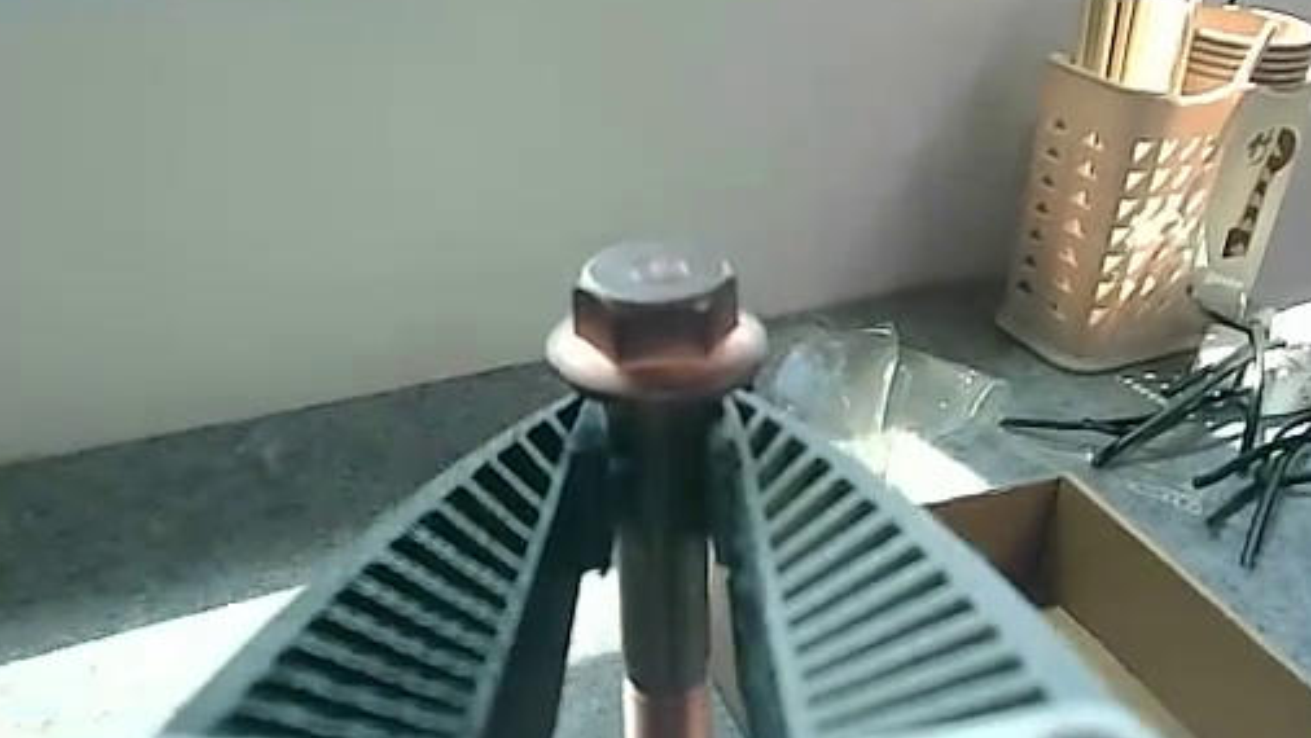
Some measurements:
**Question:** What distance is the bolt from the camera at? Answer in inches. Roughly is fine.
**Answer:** 4

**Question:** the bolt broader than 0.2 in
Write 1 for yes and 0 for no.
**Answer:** 1

